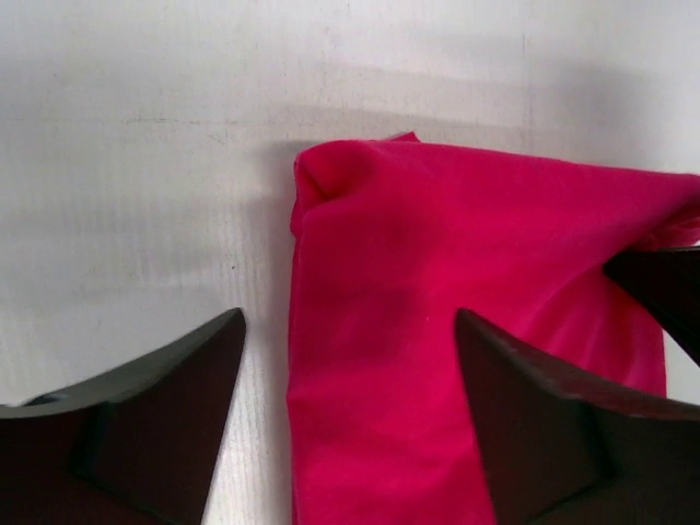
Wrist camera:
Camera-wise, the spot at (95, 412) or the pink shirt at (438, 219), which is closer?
the spot at (95, 412)

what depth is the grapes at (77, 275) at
I'd need a view that shows the grapes, and this one doesn't.

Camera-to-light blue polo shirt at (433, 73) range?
I don't see any light blue polo shirt in this image.

